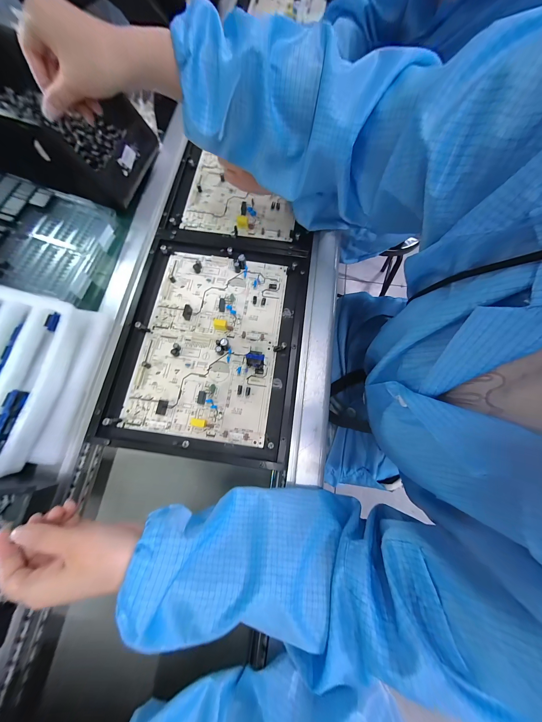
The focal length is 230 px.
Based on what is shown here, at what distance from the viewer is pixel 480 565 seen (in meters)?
0.17

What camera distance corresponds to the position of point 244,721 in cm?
20.7

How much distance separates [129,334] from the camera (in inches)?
13.36

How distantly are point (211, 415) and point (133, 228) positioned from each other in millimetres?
344

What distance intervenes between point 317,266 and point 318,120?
185mm

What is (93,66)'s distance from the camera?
0.766 ft

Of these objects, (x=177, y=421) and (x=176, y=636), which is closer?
(x=176, y=636)

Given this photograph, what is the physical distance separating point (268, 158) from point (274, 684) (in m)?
0.55

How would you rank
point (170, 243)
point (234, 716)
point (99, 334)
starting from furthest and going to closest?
point (170, 243)
point (99, 334)
point (234, 716)

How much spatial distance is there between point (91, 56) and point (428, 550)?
0.55 m

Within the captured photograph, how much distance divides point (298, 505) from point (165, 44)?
0.49 m

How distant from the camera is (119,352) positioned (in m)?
0.34

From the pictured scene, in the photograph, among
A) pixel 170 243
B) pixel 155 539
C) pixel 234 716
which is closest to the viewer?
pixel 155 539

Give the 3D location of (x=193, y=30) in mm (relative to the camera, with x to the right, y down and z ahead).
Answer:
(-73, -309, 215)

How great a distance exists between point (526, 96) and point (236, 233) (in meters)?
0.34

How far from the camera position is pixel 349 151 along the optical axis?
0.23 meters

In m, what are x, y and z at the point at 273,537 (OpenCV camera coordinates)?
(0.003, 0.172, 0.224)

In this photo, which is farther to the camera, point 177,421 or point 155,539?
point 177,421

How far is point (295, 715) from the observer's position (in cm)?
19.4

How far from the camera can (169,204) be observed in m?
0.41

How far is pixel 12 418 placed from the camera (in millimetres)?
264

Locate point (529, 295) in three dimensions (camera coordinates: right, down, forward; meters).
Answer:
(0.168, -0.043, 0.149)
